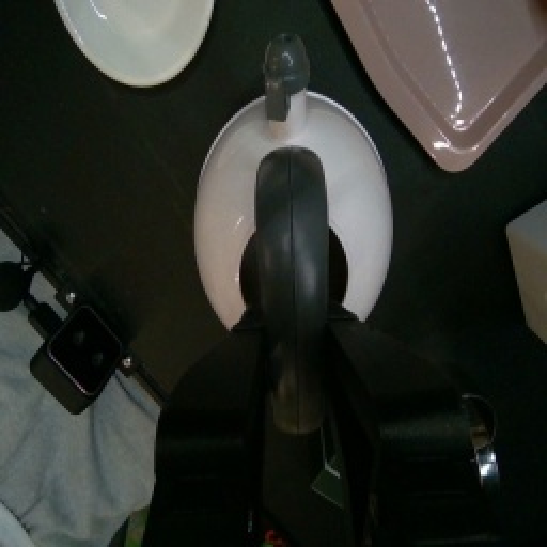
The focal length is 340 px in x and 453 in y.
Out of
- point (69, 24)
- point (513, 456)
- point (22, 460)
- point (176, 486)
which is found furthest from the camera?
point (22, 460)

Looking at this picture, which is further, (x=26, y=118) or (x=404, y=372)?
(x=26, y=118)

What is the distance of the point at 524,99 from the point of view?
0.223 m

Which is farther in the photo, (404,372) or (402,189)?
(402,189)

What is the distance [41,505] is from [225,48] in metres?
0.510

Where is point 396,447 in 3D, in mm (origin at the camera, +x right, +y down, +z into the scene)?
(26, 28, 71)

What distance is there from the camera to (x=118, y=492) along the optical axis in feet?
1.361

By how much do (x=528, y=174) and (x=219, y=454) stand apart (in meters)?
0.277

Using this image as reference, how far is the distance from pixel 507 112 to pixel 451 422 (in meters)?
0.222

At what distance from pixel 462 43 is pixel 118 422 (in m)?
0.390

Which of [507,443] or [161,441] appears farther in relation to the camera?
[507,443]

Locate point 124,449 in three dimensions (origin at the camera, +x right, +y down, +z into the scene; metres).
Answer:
(-0.166, 0.147, 0.368)

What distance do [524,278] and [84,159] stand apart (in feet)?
1.099

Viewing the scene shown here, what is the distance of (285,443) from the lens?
1.036 feet

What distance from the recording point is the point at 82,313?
26.5 centimetres

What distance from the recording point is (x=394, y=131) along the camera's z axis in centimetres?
23.8

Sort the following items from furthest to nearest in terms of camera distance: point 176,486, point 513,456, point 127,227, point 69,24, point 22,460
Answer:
point 22,460 → point 513,456 → point 127,227 → point 69,24 → point 176,486

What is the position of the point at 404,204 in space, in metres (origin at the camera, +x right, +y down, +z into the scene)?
(0.098, -0.038, 0.252)

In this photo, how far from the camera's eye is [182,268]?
10.56 inches

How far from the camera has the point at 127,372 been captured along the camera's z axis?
300mm

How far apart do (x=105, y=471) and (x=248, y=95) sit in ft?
1.229

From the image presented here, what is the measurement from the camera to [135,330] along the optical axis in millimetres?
285

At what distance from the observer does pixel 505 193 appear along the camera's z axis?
0.249m
